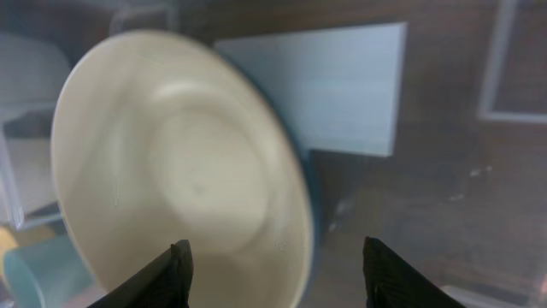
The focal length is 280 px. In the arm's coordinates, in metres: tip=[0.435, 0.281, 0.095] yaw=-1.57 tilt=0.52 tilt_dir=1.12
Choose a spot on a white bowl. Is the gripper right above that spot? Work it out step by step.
White bowl: at (177, 170)
Spot straight below the gripper: (340, 179)
Error right in the image ≈ -0.129 m
Error up in the image ≈ -0.008 m (as if seen from straight overhead; perspective puts the point's pixel above the landing spot)
Image right, in the arm's axes = (cos(yaw), sin(yaw)) = (cos(-1.57), sin(-1.57)) = (0.001, -1.000)
Image up, in the arm's axes = (-sin(yaw), cos(yaw)) = (1.000, 0.001)
Move = error right × image right + error up × image up = -0.129 × (0.001, -1.000) + (-0.008) × (1.000, 0.001) = (-0.008, 0.129) m
Target = tip + move = (0.435, 0.281) + (-0.008, 0.129) = (0.427, 0.410) m
Length of the move = √((-0.008)² + 0.129²) = 0.129 m
Lined up (within 0.02 m)? 0.129 ≥ 0.02, so no
